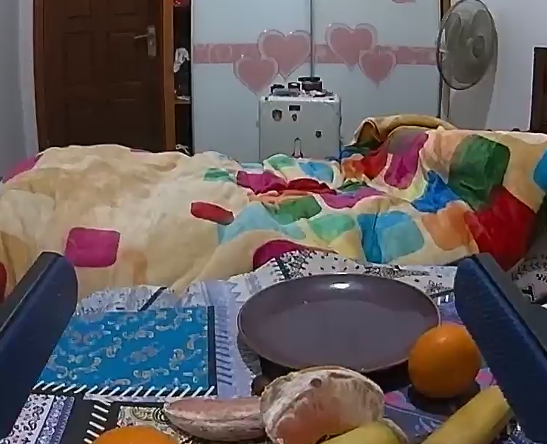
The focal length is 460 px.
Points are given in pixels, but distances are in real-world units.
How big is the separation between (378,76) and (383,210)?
5.277 feet

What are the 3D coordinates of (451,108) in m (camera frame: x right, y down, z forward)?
(0.933, -0.563, 2.191)

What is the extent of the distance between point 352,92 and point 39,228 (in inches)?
73.32

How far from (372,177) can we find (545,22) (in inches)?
43.62

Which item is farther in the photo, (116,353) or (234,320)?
(234,320)

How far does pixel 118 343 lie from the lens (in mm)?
423

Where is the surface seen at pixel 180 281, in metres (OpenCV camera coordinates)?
(-0.135, 0.090, 0.661)

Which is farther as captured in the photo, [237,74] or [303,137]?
[237,74]

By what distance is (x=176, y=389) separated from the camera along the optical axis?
0.363 m

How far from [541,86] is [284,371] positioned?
5.682 feet

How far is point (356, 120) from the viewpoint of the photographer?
229.8cm

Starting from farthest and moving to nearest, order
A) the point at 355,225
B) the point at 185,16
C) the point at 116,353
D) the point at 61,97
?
the point at 61,97 > the point at 185,16 > the point at 355,225 > the point at 116,353

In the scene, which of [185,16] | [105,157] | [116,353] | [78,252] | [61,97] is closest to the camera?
[116,353]

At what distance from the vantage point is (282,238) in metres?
0.688

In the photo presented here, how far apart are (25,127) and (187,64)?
1.256 m

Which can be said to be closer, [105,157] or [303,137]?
[105,157]

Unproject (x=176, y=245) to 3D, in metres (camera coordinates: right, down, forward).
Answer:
(-0.154, 0.040, 0.717)

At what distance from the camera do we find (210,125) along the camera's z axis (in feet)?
7.234

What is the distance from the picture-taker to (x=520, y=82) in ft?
5.706

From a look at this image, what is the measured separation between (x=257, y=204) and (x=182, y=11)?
1.601 metres

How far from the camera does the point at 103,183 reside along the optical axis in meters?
0.861

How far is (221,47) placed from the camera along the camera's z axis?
6.880 feet

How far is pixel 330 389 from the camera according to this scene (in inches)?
11.31
